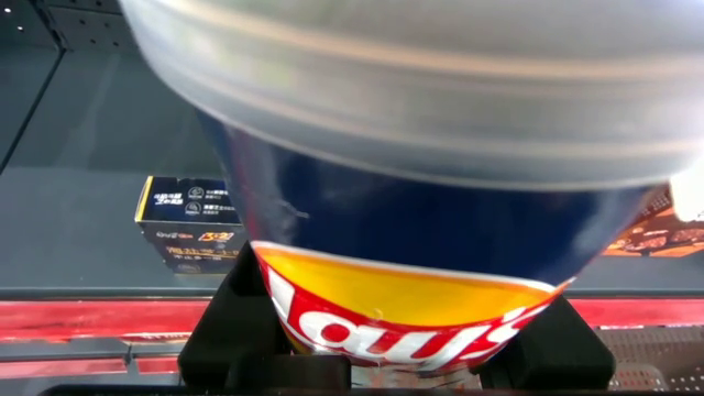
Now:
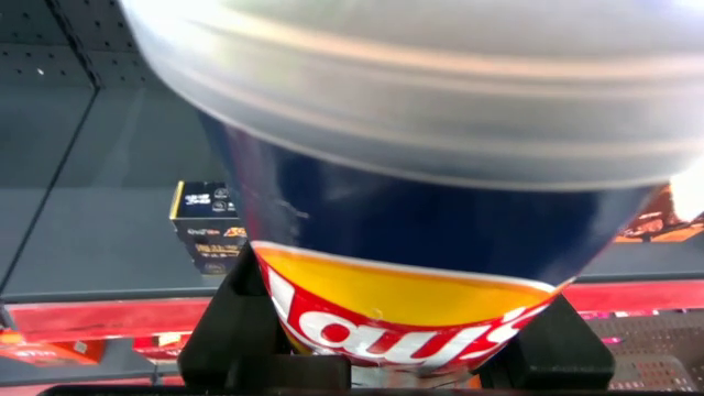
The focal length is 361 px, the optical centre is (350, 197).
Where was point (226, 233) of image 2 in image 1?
[200, 238]
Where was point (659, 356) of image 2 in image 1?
[640, 366]
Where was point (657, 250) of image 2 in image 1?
[655, 265]
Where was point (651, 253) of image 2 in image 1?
[650, 268]
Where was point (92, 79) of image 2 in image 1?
[57, 40]
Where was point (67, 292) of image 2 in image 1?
[20, 287]
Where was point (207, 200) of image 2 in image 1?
[179, 201]
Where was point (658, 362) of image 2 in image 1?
[639, 371]
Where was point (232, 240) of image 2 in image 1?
[208, 244]
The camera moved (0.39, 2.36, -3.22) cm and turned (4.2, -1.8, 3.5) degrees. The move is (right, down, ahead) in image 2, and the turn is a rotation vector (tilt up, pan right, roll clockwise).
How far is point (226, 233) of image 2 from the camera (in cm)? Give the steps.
In image 1: (200, 238)
Lens distortion: small
With the camera's turn undone = (200, 238) rotated by (-4.2, 1.8, -3.5) degrees = (215, 273)
Shift in y = 273 - 233 = 40 px
Pixels from centre = 273 - 197 = 76 px
Depth = (focal length · move down - pixels from centre · move ahead) / shift = (361 · 2.36 - 76 · (-3.22)) / 40 = (851.96 - (-244.72)) / 40 = 1096.68 / 40 = 27.4 cm
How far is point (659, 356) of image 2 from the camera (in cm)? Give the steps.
In image 1: (640, 366)
Lens distortion: small
With the camera's turn undone = (640, 366) rotated by (-4.2, 1.8, -3.5) degrees = (682, 385)
Shift in y = 385 - 356 = 29 px
Pixels from centre = 385 - 197 = 188 px
Depth = (focal length · move down - pixels from centre · move ahead) / shift = (361 · 2.36 - 188 · (-3.22)) / 29 = (851.96 - (-605.36)) / 29 = 1457.32 / 29 = 50.3 cm
